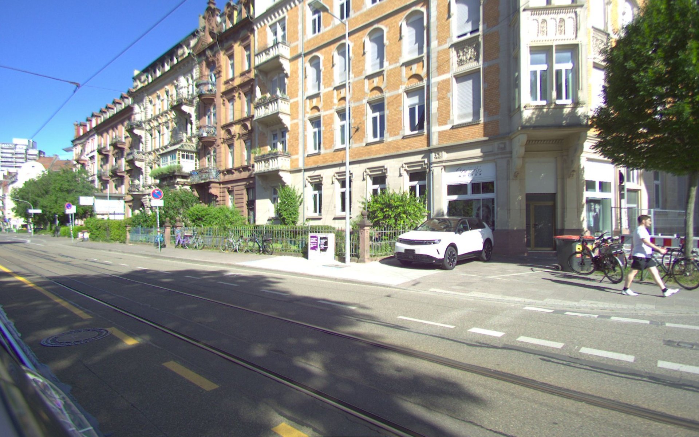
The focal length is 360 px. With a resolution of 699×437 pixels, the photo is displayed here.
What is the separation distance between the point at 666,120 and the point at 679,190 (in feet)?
48.3

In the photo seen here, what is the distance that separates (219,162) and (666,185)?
98.8ft

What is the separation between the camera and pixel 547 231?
15524mm

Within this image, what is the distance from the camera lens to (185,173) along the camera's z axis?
3242 centimetres

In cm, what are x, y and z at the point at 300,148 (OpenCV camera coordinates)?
(-287, -445, 2412)

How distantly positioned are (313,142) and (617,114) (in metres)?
17.3

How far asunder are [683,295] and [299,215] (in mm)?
19594

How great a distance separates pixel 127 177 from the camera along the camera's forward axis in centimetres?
4615

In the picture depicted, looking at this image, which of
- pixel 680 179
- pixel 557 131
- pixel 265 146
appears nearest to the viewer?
pixel 557 131

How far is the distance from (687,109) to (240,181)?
26430 millimetres

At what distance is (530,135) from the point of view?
50.2 ft

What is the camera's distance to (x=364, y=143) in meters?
20.6

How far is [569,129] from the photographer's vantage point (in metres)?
14.9

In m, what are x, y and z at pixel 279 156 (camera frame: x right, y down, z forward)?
(-4.34, -3.93, 24.32)

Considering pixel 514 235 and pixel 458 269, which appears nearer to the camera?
pixel 458 269

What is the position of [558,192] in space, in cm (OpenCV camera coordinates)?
(906, -103, 1534)

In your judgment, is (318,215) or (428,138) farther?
(318,215)

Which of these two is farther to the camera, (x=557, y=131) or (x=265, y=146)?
(x=265, y=146)

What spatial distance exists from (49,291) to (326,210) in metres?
15.8

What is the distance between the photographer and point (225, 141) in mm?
30566

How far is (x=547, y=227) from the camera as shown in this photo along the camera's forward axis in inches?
613

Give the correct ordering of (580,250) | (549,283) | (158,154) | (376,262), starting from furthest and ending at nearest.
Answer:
1. (158,154)
2. (376,262)
3. (580,250)
4. (549,283)

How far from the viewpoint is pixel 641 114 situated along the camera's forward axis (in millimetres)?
9547
